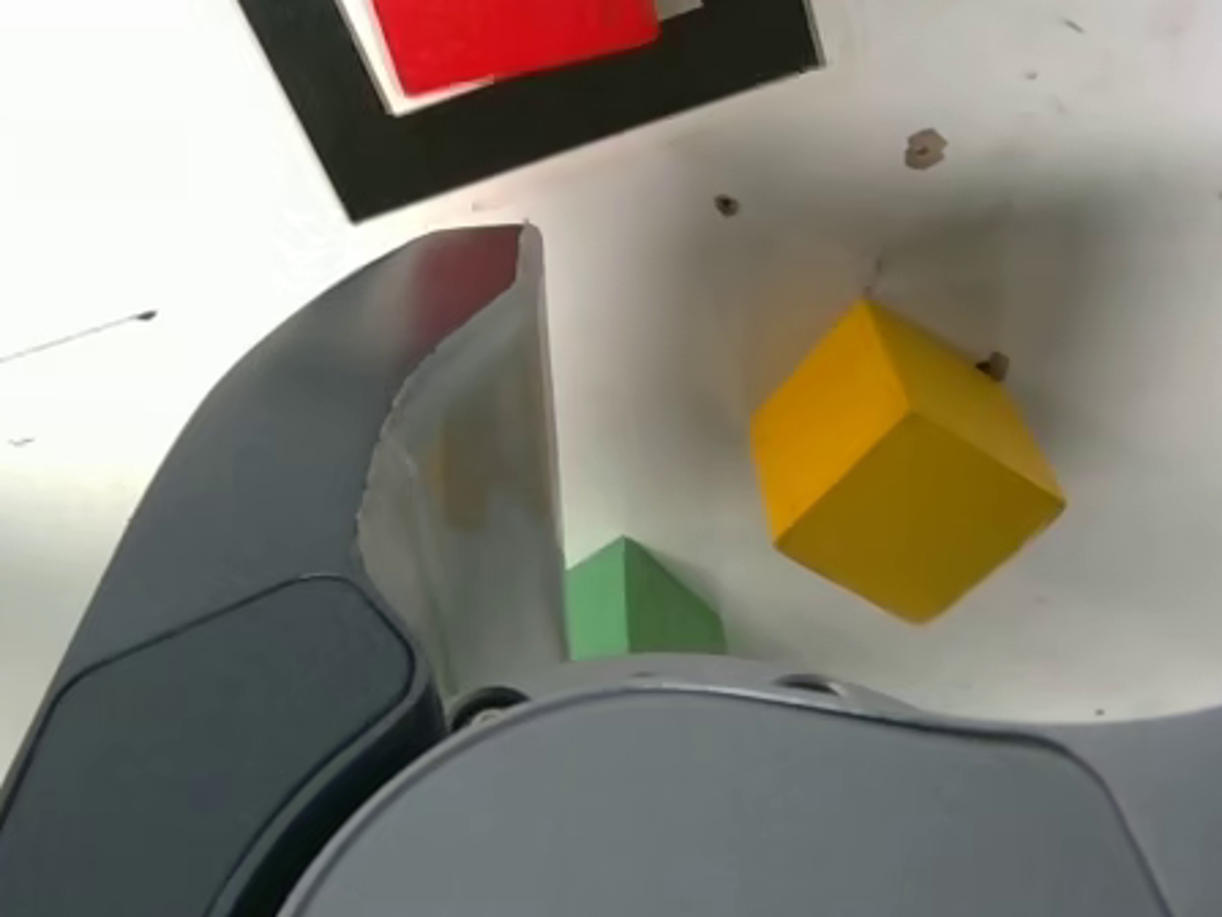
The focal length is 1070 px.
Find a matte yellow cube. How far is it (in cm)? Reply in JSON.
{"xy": [904, 470], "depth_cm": 19.5}
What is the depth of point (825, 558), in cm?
20.7
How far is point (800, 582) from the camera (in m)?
0.266
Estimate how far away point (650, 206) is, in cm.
21.3
